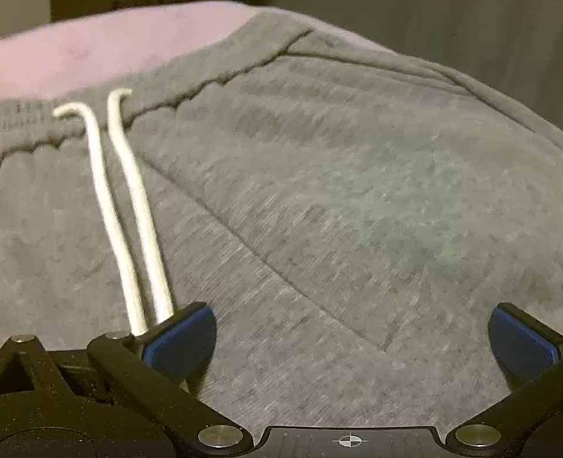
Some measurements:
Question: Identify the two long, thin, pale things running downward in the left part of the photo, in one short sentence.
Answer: They are the white drawstrings of a grey garment.

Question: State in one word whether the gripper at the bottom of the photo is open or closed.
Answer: Open

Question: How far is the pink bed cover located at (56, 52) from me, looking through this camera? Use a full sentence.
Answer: From where the picture was taken, the pink bed cover located at (56, 52) is about 28 cm away.

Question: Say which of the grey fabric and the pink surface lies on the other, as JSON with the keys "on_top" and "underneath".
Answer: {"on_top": "grey fabric", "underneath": "pink surface"}

